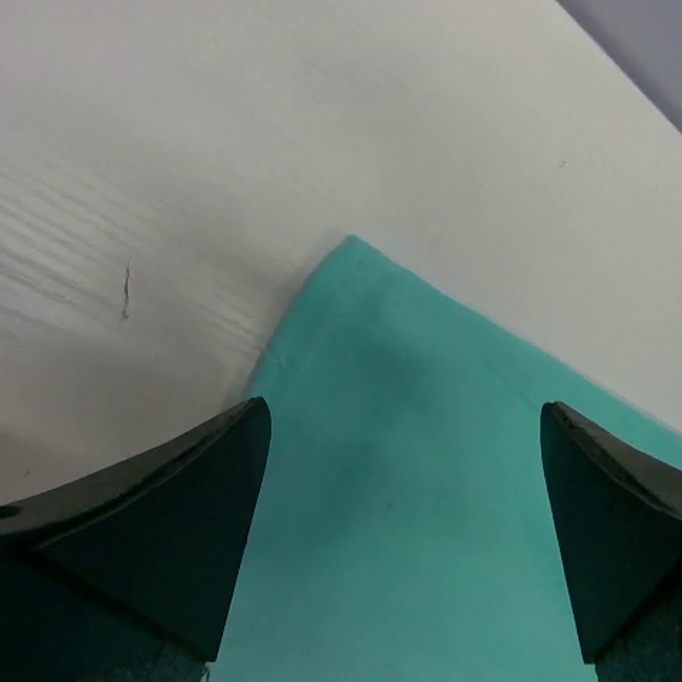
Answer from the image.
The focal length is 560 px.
Side offset from my fingertips to the teal cloth located at (404,560)? Answer in cm. Positive means right.

-0.3

